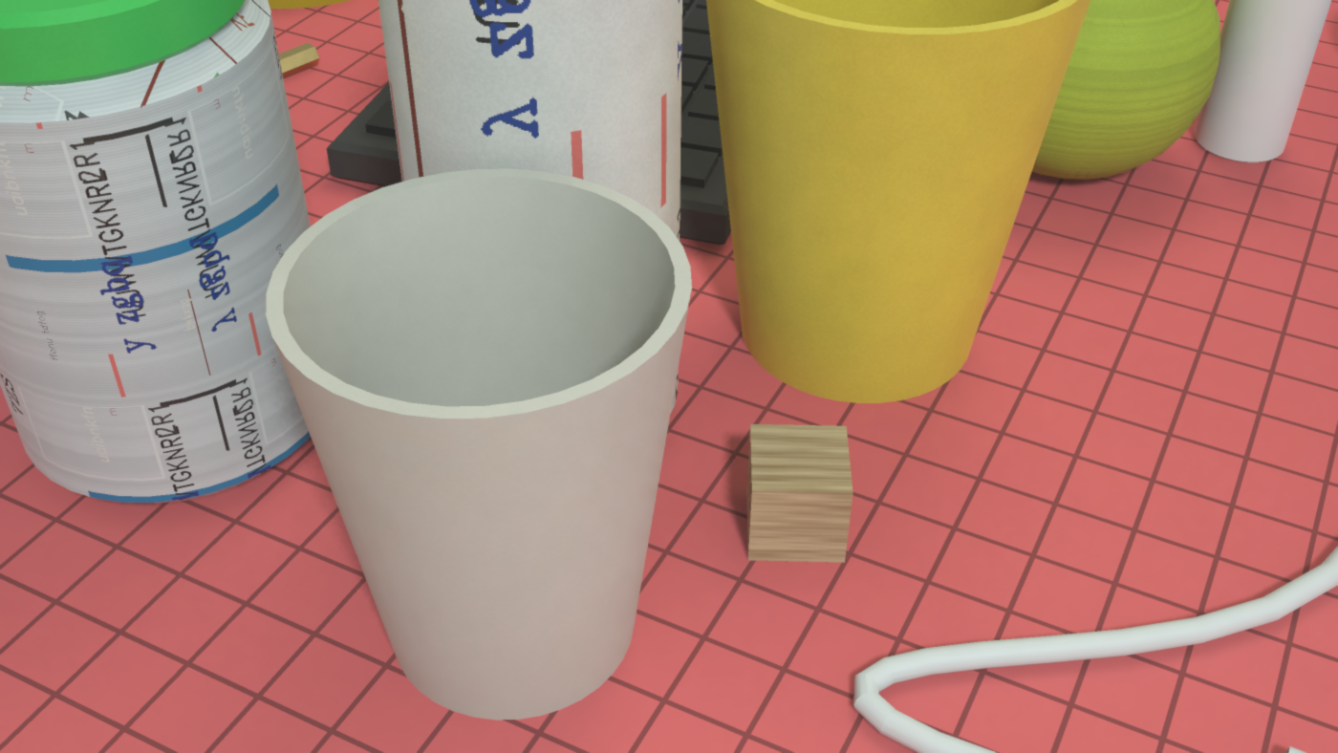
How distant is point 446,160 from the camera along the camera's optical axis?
29.9cm

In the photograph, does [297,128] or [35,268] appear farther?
[297,128]

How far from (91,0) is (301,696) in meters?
0.145

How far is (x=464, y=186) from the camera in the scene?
288 millimetres

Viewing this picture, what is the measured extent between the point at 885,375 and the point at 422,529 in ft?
0.507

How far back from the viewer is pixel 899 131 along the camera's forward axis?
0.314 metres

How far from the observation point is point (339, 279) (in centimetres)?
28.0

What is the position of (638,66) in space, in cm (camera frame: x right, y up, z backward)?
(-0.6, 6.3, -29.1)

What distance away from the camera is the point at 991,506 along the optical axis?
0.349m

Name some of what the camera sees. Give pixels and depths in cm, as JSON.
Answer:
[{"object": "cup", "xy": [503, 491], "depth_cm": 24.6}]

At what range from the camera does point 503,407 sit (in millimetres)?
233

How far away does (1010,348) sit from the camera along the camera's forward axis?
39.6cm

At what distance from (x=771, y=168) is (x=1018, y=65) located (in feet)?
0.199

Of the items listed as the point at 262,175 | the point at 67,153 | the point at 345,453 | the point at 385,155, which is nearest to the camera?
the point at 345,453

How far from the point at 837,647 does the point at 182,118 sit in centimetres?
17.6

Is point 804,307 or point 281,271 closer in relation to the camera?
point 281,271

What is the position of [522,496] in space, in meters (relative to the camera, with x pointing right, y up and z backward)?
(-0.025, -0.021, -0.248)

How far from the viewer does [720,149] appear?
1.459 feet
